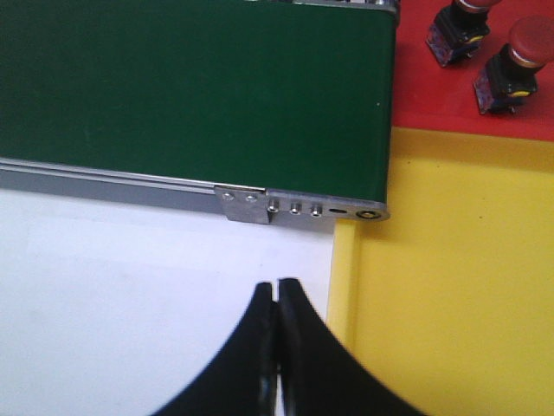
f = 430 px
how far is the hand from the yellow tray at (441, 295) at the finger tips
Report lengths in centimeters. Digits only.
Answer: 23.0
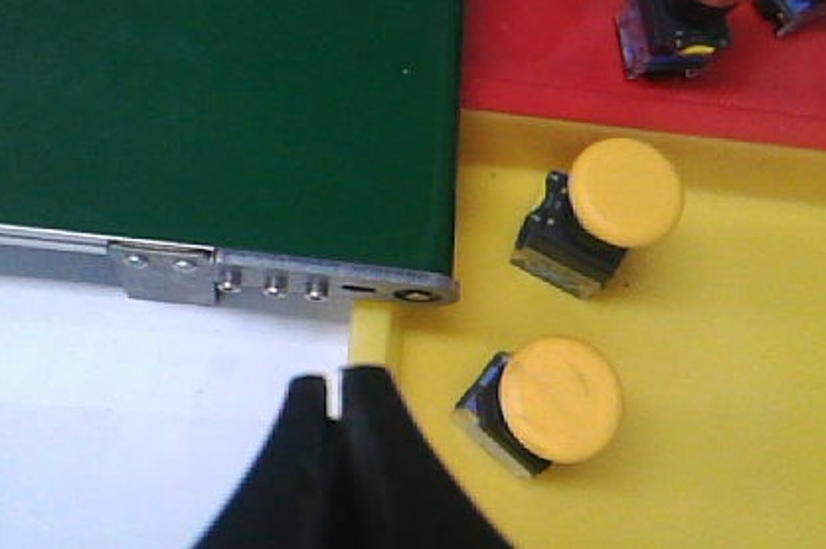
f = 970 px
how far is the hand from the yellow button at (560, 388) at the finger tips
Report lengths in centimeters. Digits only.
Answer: 19.5
